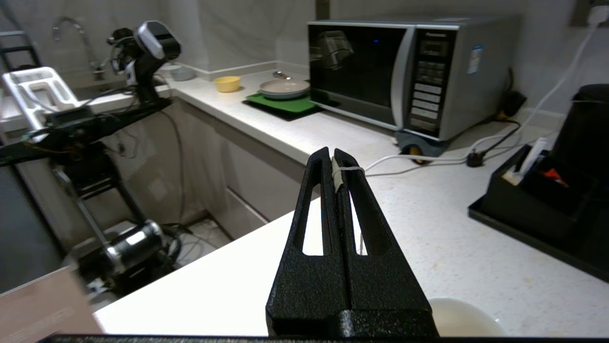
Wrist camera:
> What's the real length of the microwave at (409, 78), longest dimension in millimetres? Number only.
560
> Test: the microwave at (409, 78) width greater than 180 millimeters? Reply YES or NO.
YES
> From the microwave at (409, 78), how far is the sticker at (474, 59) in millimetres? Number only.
144
